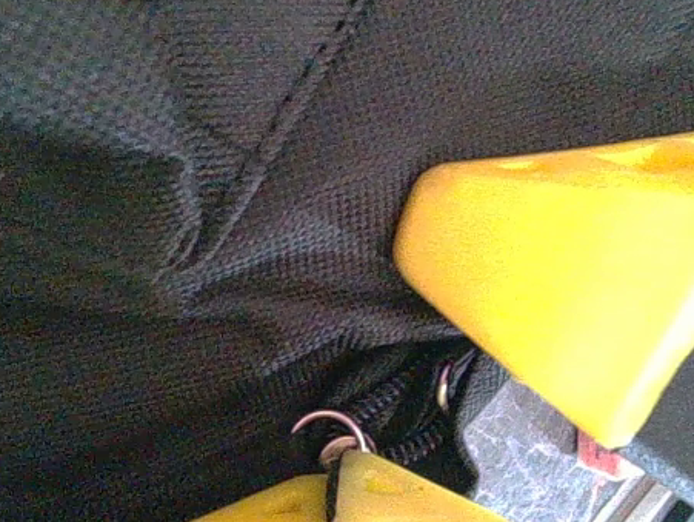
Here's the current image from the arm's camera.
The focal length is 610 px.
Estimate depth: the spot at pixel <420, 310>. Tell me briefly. Looks like 92 millimeters.
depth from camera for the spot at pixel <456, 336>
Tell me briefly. About 99 millimeters.
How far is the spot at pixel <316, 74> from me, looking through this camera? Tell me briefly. Depth: 73 millimeters.
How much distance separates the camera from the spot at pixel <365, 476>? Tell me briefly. It's roughly 82 millimeters from the lens.
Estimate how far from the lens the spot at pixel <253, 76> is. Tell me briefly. The spot at pixel <253, 76> sits about 69 millimeters away.
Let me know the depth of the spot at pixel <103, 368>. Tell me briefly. The camera is 76 millimeters from the spot at pixel <103, 368>.
